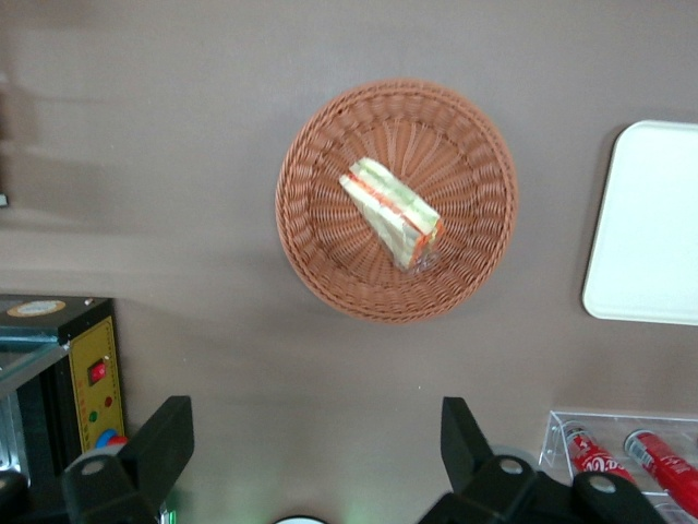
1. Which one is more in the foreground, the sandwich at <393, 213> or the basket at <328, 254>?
The sandwich
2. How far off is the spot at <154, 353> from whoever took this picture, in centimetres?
61.5 cm
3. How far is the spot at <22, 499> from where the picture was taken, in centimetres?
9.9 cm
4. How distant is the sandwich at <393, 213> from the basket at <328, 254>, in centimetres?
13.4 cm
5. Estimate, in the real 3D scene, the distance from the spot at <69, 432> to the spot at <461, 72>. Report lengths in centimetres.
65.2 cm
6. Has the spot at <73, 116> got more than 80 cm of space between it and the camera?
No
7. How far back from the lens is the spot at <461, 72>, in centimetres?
52.7 cm
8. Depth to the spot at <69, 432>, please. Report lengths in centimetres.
50.6 cm
